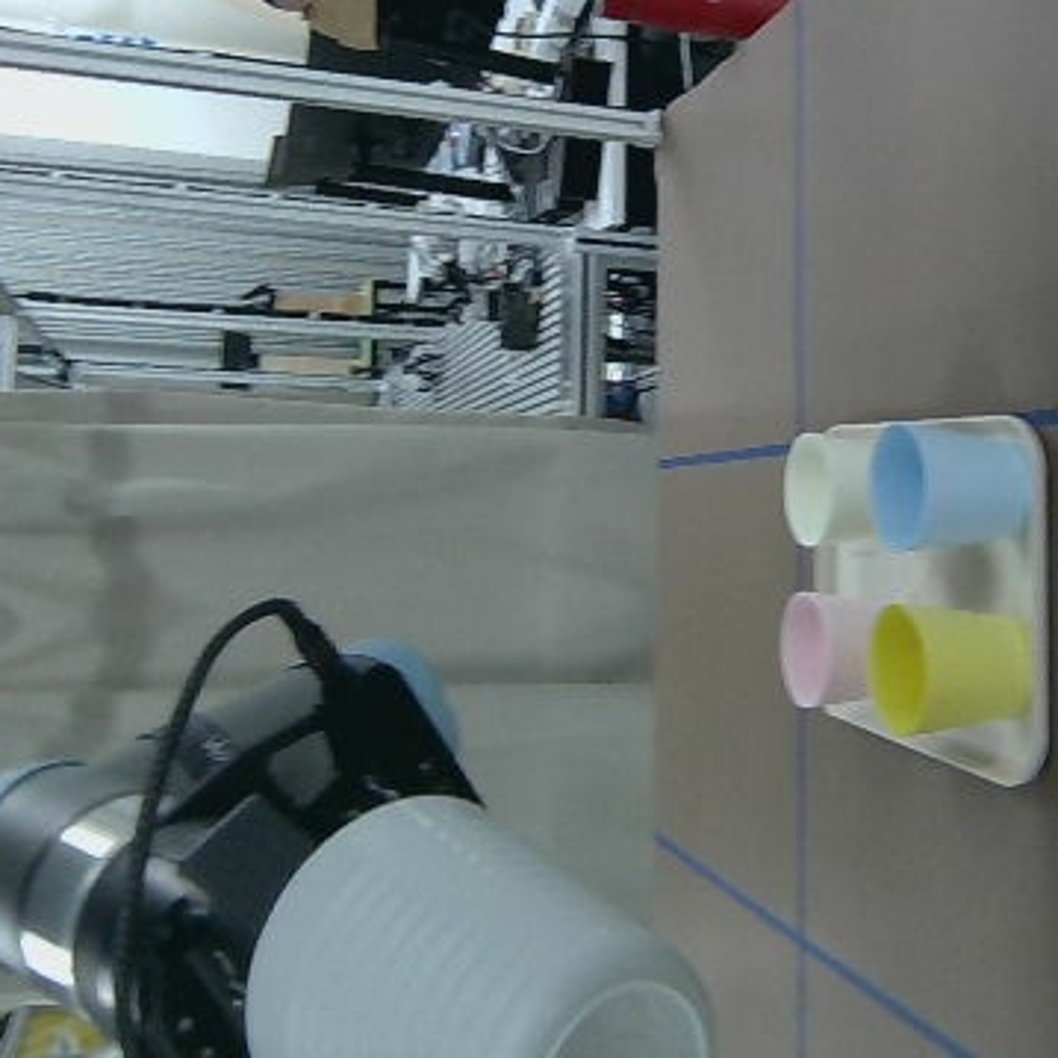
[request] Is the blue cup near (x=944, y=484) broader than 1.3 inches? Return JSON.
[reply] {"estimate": true}
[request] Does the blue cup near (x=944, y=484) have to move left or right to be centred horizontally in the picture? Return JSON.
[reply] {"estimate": "left"}
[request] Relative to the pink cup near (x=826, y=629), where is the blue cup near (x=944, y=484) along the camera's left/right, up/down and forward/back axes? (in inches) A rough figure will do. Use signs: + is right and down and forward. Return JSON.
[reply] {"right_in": 2, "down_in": -4, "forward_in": -4}
